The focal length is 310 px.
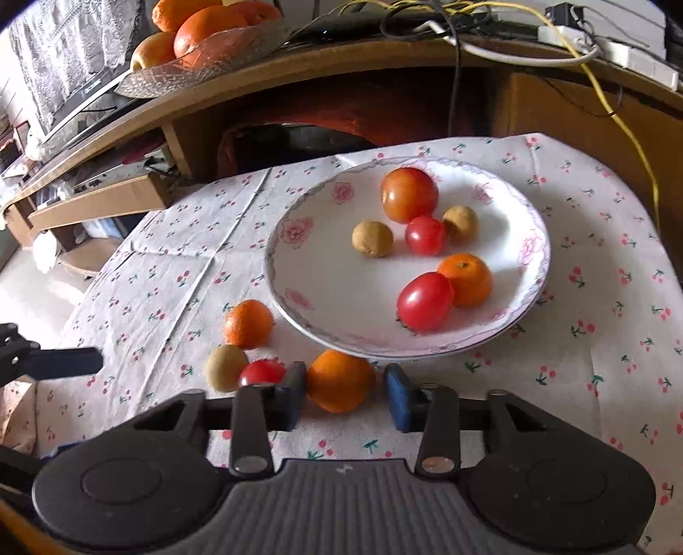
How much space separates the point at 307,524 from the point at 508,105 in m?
0.361

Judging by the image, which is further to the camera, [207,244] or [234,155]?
[234,155]

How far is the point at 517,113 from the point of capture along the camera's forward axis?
244 mm

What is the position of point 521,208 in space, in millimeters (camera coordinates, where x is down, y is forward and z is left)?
(-60, 187, -121)

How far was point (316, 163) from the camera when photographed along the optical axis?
0.332 metres

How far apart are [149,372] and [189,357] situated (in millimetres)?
39

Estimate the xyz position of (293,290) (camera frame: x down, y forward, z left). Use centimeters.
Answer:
(-0.4, 19.2, 3.0)

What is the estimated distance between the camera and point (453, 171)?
0.230m

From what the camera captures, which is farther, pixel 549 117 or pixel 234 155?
pixel 234 155

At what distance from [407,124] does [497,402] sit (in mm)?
364

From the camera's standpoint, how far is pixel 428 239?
7.68 inches

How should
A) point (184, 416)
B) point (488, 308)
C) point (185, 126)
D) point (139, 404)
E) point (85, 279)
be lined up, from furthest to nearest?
point (85, 279) → point (185, 126) → point (139, 404) → point (488, 308) → point (184, 416)

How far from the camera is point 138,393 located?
7.56 inches

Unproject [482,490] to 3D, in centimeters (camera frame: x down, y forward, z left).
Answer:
(3.5, 4.6, -2.5)

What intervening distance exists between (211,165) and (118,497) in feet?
1.476

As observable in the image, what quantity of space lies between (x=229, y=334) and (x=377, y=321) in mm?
90

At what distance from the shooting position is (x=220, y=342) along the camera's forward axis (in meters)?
0.209

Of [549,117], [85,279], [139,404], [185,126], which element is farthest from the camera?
[85,279]

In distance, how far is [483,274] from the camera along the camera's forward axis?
0.161m

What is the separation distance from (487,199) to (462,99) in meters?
0.310

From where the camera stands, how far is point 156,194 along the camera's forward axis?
35.0cm

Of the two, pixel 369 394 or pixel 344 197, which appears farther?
pixel 344 197

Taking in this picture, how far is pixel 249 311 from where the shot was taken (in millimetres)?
185
